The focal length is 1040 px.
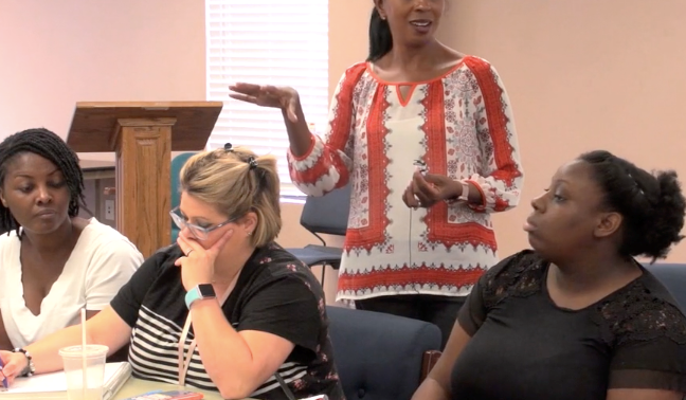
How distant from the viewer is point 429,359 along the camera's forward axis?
258cm

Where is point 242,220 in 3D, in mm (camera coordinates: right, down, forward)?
(-243, 50, 2533)

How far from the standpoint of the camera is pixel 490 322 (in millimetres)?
2450

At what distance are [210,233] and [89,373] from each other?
46 cm

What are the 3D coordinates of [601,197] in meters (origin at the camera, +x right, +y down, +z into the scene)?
(0.57, -0.01, 2.34)

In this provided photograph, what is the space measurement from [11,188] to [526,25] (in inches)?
128

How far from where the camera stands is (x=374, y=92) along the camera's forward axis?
3.00 meters

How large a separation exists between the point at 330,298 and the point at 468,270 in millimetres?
3470

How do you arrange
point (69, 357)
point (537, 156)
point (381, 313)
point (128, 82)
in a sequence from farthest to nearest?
point (128, 82) > point (537, 156) > point (381, 313) > point (69, 357)

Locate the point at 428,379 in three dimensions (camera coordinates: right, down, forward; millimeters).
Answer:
(204, 430, 2518)

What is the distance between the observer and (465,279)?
2867mm

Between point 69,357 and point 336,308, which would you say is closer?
point 69,357

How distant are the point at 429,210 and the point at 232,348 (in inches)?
32.7

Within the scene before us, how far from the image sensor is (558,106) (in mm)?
5409

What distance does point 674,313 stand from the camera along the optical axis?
222 centimetres

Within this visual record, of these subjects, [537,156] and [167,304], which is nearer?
[167,304]

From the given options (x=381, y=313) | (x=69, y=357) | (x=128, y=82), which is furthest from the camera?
(x=128, y=82)

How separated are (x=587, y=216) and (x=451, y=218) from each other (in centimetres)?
62

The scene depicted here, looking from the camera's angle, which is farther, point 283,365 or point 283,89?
point 283,89

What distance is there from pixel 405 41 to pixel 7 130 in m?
5.28

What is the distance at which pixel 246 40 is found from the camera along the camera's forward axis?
648cm

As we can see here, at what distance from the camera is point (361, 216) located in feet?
9.79

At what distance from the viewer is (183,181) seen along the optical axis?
2.56 meters
